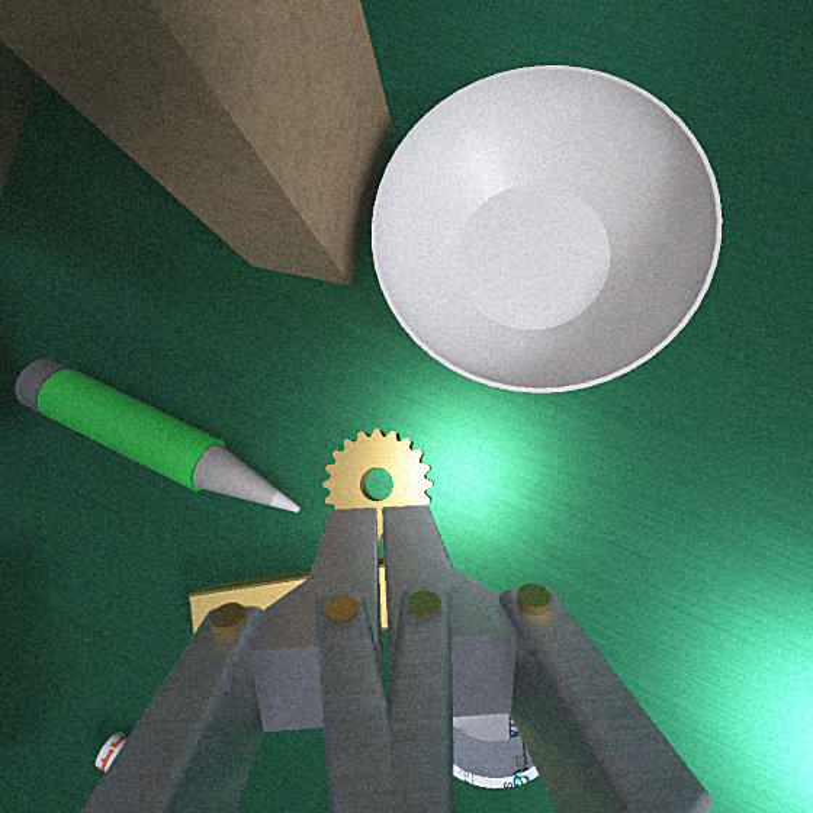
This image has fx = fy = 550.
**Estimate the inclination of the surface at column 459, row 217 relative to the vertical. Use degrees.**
58

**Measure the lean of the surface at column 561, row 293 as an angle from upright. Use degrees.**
90

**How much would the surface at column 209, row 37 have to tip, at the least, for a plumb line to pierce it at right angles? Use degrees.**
90

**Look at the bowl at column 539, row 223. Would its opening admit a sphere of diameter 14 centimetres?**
no

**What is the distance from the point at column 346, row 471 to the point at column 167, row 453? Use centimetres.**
6

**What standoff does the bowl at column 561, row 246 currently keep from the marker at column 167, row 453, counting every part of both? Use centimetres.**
6

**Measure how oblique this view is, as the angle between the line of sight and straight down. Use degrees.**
10

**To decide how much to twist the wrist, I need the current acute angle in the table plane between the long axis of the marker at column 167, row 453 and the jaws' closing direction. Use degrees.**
27

